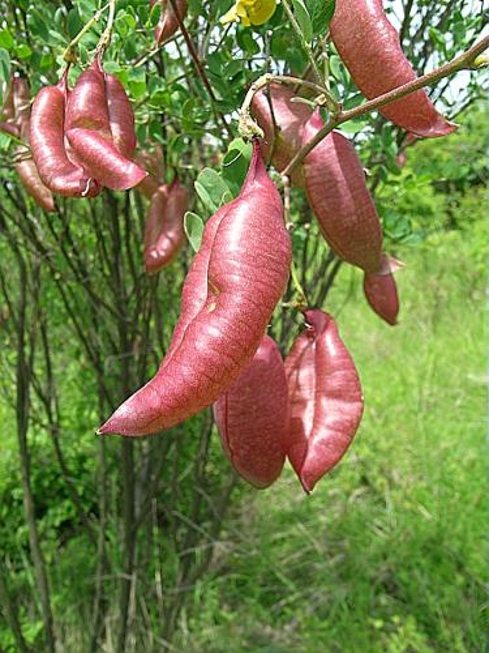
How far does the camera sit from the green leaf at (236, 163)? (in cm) 26.7 cm
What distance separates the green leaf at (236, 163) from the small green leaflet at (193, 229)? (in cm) 2.3 cm
